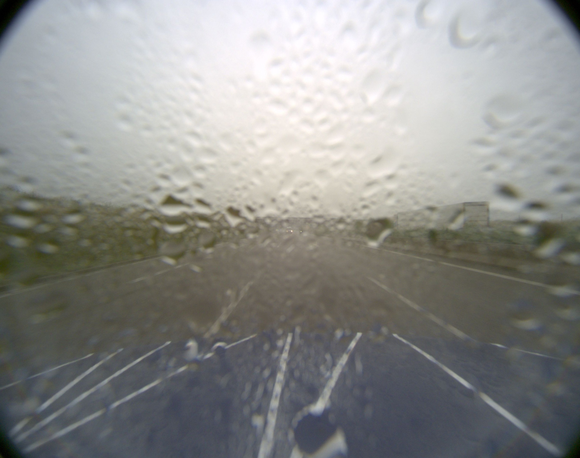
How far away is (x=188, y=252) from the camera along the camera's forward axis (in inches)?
648

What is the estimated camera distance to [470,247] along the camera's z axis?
827cm

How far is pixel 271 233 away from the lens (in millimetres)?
4069

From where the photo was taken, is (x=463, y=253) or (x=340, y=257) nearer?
(x=463, y=253)

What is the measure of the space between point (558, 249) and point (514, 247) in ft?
5.69

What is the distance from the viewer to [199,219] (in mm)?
40477

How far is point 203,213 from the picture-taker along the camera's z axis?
5043 centimetres

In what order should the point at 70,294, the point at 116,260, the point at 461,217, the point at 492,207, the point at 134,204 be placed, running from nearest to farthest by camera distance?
1. the point at 70,294
2. the point at 116,260
3. the point at 492,207
4. the point at 461,217
5. the point at 134,204

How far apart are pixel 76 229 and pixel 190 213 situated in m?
29.5

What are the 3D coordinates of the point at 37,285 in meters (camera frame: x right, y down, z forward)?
(-8.76, 1.85, 7.03)

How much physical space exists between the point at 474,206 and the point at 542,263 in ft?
61.1

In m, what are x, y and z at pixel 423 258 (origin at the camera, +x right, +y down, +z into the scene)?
(6.69, 1.36, 10.31)

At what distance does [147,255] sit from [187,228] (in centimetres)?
1683

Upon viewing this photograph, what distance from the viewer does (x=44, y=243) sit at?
11540 mm

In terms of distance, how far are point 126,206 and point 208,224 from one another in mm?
13320

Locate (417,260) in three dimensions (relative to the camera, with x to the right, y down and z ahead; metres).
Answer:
(6.04, 1.39, 9.75)

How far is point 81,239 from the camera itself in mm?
13843

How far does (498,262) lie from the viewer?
7.11 metres

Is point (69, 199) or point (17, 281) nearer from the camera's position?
point (17, 281)

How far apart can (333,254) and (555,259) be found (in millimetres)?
8442

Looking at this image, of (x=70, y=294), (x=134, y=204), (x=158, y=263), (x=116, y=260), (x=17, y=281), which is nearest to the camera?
(x=70, y=294)

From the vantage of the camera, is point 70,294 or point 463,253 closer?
point 70,294

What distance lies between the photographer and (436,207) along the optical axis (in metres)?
25.8
